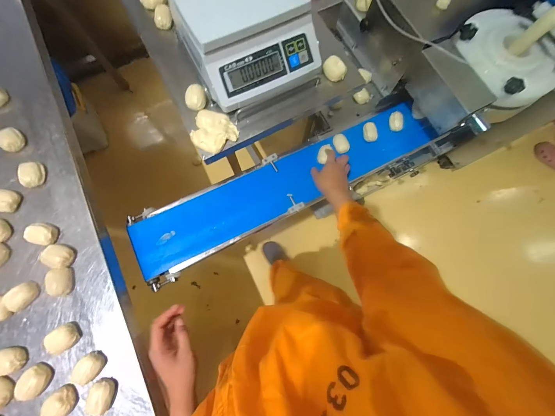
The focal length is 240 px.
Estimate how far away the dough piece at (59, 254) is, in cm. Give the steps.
Edge pixels: (39, 256), (75, 256)
True span ≈ 8.2 cm
Apparent span = 75 - 39 = 36 px
Depth = focal length × true span / apparent span = 240 × 8.2 / 36 = 54.7 cm
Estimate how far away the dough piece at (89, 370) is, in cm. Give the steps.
Edge pixels: (73, 383), (103, 353)
True span ≈ 8.6 cm
Apparent span = √((103 - 73)² + (383 - 353)²) = 42 px
Depth = focal length × true span / apparent span = 240 × 8.6 / 42 = 49.1 cm
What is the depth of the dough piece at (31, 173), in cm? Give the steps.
Edge pixels: (17, 174), (46, 174)
True span ≈ 7.0 cm
Apparent span = 46 - 17 = 29 px
Depth = focal length × true span / apparent span = 240 × 7.0 / 29 = 57.9 cm
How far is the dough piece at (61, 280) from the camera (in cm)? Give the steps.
Edge pixels: (44, 282), (74, 282)
True span ≈ 6.6 cm
Apparent span = 74 - 44 = 30 px
Depth = focal length × true span / apparent span = 240 × 6.6 / 30 = 52.8 cm
